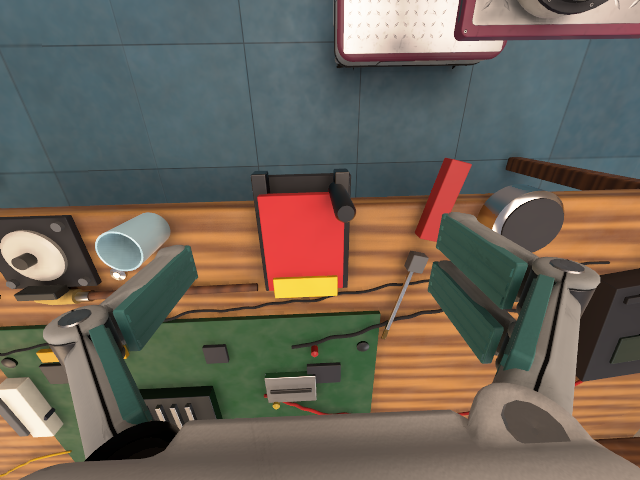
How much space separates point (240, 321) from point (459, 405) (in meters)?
0.655

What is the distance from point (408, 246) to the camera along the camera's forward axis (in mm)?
500

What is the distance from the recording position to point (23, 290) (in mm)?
465

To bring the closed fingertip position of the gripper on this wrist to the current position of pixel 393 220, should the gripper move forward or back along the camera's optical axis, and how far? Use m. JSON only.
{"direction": "forward", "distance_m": 0.345}

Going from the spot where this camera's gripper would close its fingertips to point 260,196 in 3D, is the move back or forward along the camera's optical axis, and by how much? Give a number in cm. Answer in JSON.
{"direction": "forward", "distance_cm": 25.0}

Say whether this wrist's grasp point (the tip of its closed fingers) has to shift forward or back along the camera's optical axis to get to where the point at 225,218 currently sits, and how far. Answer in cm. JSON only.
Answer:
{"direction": "forward", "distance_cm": 33.1}

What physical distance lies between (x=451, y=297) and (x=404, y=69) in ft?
3.900

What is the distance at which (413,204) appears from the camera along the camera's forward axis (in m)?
0.468

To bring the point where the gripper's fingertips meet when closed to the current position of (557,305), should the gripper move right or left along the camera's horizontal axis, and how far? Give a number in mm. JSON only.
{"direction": "right", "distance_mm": 59}

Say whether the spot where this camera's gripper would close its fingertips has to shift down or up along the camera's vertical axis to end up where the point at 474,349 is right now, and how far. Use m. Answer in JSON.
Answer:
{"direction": "down", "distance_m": 0.034}

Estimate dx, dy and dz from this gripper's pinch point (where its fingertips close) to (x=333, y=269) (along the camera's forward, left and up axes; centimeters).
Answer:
(30.8, -2.5, -4.1)

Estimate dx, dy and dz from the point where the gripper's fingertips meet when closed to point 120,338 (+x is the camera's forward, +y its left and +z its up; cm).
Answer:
(-4.0, 6.8, -2.6)

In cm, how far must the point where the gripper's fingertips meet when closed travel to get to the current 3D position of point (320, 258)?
29.9

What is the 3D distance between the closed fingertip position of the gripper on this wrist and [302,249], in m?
0.291

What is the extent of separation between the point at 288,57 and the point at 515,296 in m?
1.182

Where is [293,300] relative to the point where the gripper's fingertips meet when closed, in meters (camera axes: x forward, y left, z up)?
(0.409, 0.053, -0.117)

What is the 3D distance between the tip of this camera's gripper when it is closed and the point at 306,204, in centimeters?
26.5

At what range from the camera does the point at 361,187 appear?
1230 millimetres

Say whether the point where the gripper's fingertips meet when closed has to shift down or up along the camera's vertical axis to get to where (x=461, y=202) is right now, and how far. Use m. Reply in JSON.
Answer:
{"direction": "up", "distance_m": 0.077}

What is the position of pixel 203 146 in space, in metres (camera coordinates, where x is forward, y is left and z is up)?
(1.124, 0.507, 0.407)
